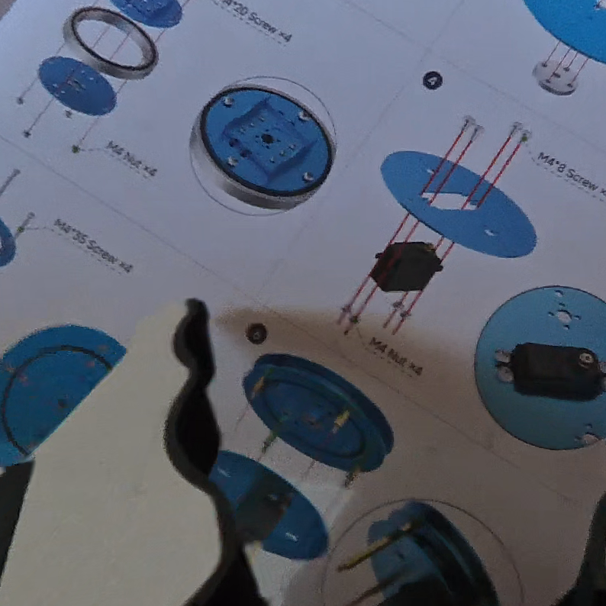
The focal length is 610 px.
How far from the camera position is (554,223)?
0.485ft

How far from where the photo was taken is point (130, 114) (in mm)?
180

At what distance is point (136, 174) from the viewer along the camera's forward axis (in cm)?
17.5

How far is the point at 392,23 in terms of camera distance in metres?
0.171

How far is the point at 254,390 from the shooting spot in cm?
15.4

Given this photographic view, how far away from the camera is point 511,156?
15.5cm

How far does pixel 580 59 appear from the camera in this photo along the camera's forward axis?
157 mm
